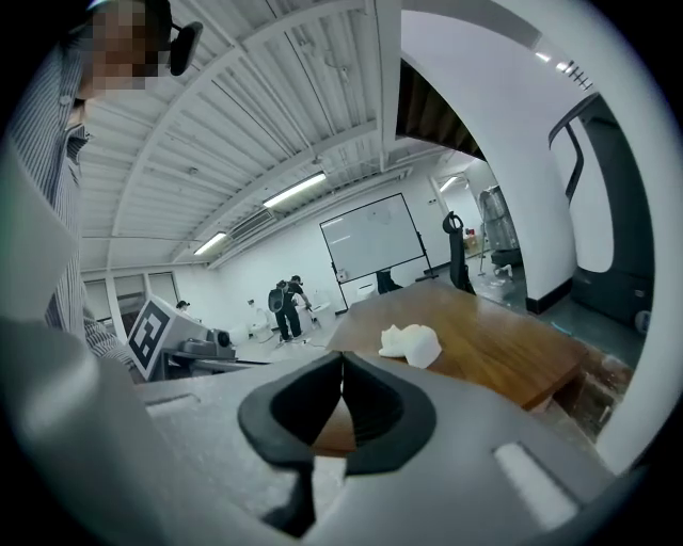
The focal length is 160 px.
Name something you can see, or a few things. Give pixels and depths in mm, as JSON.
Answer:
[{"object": "soap", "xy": [412, 342], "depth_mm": 302}]

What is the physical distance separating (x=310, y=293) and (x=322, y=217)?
1.875 m

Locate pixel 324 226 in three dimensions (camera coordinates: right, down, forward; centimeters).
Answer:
(-25.4, -63.1, 217.9)

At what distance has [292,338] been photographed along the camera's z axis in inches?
120.49

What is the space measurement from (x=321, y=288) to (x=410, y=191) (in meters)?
3.081

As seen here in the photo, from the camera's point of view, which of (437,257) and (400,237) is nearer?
(400,237)

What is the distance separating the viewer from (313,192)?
3390 millimetres

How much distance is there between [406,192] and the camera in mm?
3353

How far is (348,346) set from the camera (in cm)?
54.5

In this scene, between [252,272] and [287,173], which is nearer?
[287,173]

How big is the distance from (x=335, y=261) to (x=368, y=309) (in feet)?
4.441

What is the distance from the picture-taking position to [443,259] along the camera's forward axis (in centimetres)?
328.3

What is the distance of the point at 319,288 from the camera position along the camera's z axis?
3.800m

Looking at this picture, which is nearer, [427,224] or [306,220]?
[427,224]

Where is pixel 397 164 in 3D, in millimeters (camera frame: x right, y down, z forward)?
(1083, -2147, 2788)

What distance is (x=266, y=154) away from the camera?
1.891 m

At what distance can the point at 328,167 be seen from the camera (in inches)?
106.81

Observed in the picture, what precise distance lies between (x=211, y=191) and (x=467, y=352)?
3339mm
